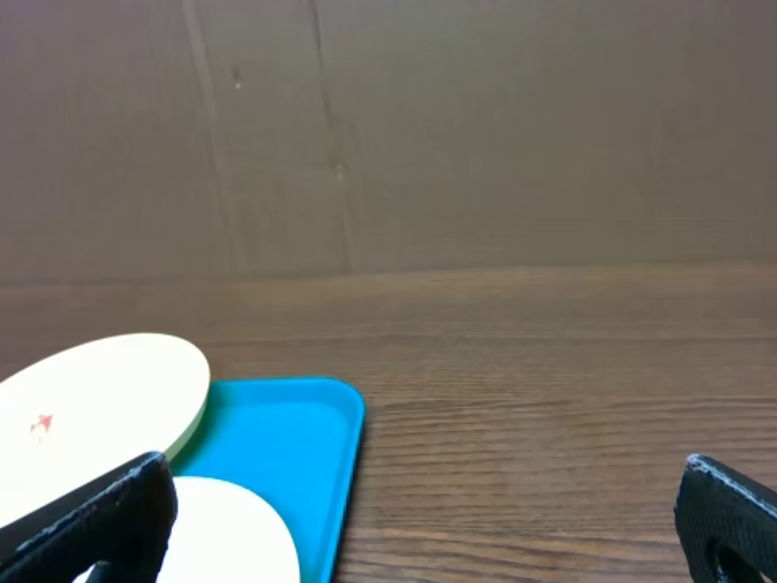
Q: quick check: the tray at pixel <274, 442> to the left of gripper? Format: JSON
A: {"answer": true}
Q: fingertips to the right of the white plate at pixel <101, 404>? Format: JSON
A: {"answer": true}
